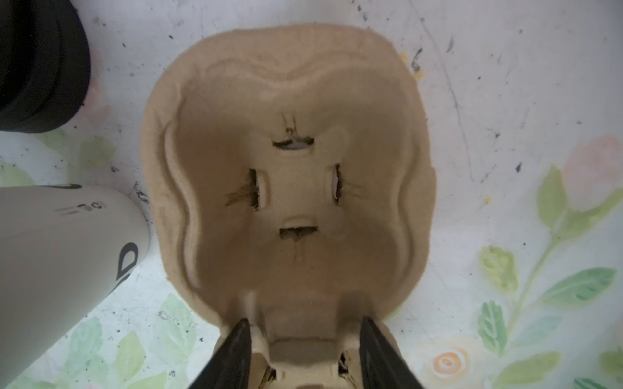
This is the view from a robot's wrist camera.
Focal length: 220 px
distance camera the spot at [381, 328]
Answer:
The spot at [381, 328] sits about 3.5 in away.
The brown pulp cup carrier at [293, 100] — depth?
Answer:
About 3.1 in.
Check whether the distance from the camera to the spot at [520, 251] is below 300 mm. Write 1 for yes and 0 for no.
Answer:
1
